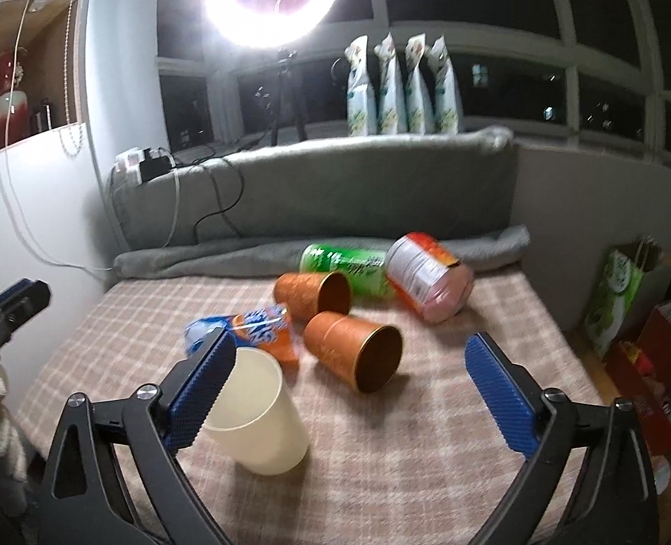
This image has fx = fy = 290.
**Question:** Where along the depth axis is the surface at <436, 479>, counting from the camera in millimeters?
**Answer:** 173

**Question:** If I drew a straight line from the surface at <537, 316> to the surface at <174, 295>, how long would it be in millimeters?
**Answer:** 569

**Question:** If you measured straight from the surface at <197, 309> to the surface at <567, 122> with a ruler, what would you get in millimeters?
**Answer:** 1545

